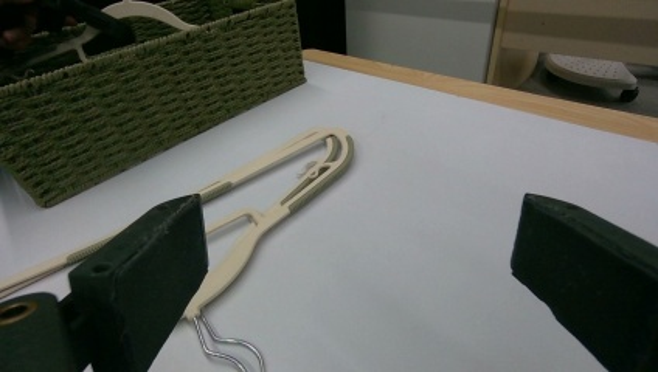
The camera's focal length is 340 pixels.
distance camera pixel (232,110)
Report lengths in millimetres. 455 mm
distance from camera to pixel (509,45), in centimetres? 131.6 cm
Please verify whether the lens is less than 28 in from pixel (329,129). yes
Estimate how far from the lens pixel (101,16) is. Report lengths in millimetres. 423 mm
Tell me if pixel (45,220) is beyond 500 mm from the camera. no
